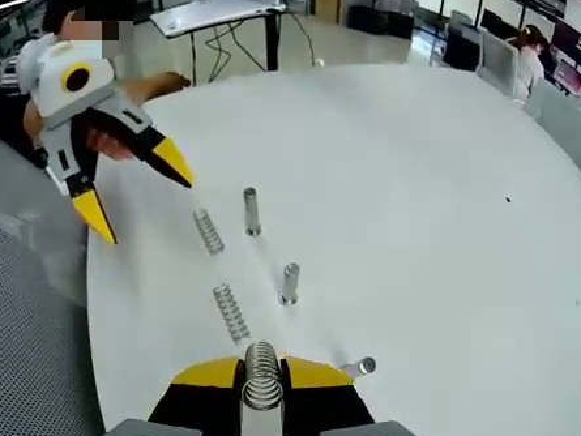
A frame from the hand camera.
**Question:** Which is farther away in this picture, the spot at (398, 213) or the held spring seen at (263, 380)?
**Answer:** the spot at (398, 213)

**Question:** Would you say the spot at (304, 340) is behind the spot at (375, 58), depth-wise, from the camera's view? Answer yes or no.
**Answer:** no

**Question:** Please report the distance between the lens and the spot at (366, 182). Use inches.
**Answer:** ~14 inches

**Question:** Tell me if the spot at (357, 312) is nearer to the camera than 5 inches. Answer yes or no.
**Answer:** no

**Question:** Tell me the distance from the viewpoint to the spot at (357, 197). Use inches.
**Answer:** ~13 inches

**Question:** How far into the scene is the spot at (431, 157), counting from the camera? Use inches.
**Answer:** ~16 inches

